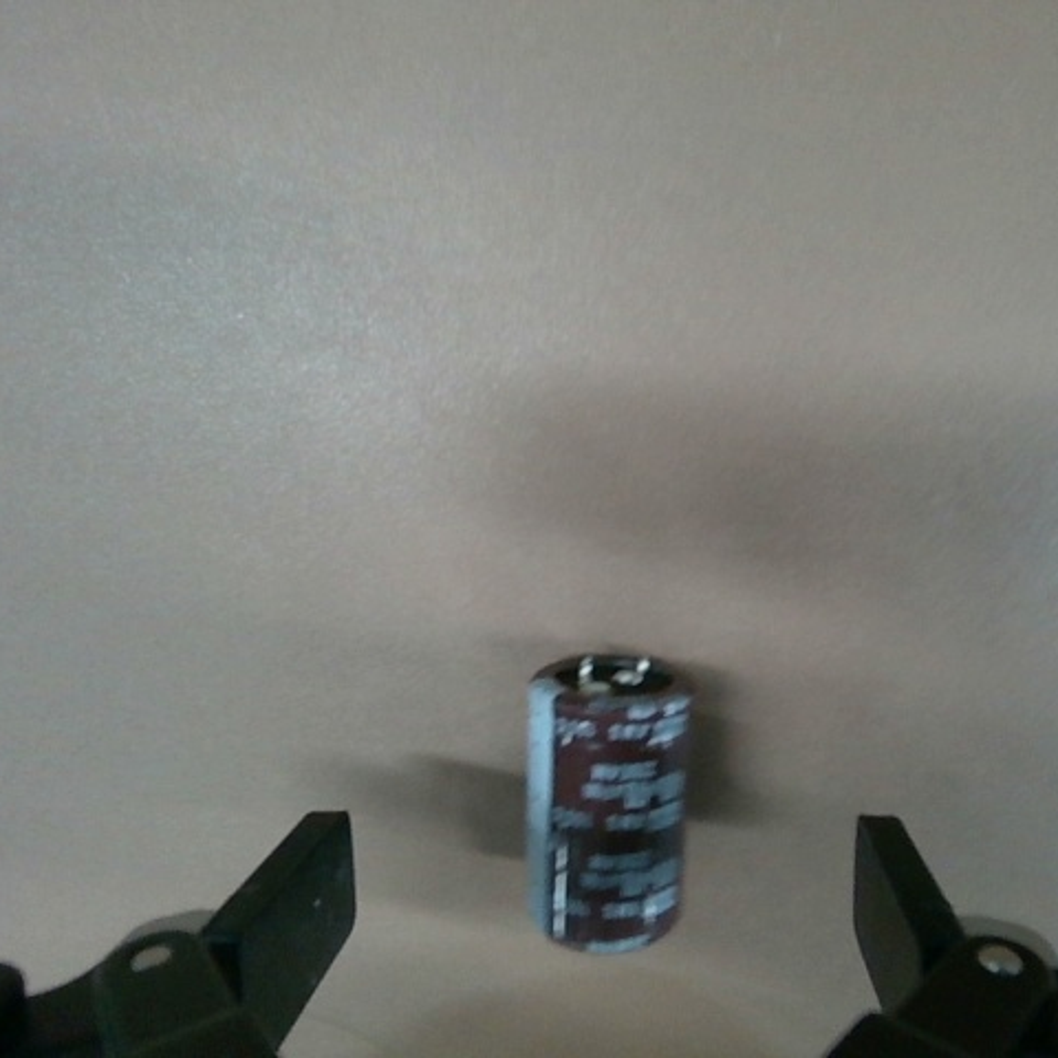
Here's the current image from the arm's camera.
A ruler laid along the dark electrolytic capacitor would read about 2.1 inches.
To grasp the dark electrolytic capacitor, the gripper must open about 1.1 inches.
